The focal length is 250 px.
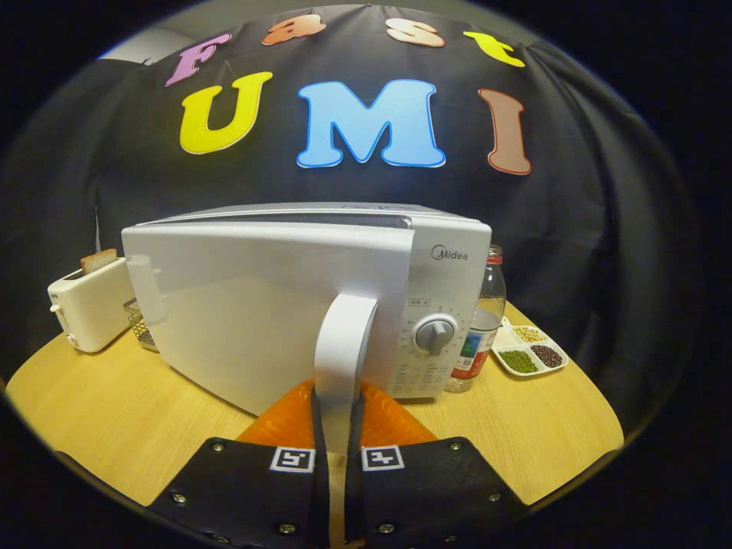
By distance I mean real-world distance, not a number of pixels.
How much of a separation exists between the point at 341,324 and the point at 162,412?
12.29 inches

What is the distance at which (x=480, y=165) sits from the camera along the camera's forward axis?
484mm

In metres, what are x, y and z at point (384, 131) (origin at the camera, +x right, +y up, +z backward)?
(0.052, 0.365, -0.471)

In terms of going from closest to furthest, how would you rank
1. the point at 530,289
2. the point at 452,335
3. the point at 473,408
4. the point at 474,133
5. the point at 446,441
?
the point at 446,441, the point at 452,335, the point at 473,408, the point at 474,133, the point at 530,289

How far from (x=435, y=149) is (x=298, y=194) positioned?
0.334m

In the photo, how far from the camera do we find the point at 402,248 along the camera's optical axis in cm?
10.0

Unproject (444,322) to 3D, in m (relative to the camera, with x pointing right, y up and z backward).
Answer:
(0.068, -0.046, -0.205)

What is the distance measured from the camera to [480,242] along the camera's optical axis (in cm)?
17.8

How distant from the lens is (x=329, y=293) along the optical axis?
4.40 inches

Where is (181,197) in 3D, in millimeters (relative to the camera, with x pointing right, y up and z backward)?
(-493, 254, -516)

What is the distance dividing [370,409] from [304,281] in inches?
2.98

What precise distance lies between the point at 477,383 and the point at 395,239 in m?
0.311

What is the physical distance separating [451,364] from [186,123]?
2.878 ft

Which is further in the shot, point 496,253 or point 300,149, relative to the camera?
point 300,149

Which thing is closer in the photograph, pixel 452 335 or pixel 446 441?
pixel 446 441

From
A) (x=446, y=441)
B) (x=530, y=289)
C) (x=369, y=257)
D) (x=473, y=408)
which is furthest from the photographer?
(x=530, y=289)

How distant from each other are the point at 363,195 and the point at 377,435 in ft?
1.712

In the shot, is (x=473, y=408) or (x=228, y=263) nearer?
(x=228, y=263)

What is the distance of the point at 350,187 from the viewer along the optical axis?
0.521m

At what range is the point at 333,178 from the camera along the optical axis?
515mm

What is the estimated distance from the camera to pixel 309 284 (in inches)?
4.43

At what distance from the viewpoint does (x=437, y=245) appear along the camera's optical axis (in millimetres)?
179

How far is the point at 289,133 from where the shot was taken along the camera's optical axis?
48.1 centimetres
